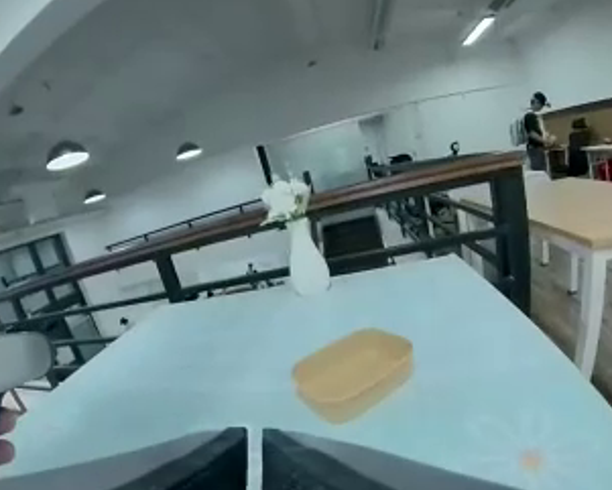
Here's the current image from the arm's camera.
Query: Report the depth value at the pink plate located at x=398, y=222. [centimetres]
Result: Can't see any pink plate.
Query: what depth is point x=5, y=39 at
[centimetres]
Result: 91.2
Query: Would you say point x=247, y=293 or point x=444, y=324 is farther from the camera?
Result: point x=247, y=293
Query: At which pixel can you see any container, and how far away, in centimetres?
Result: x=350, y=366, 42.7 centimetres
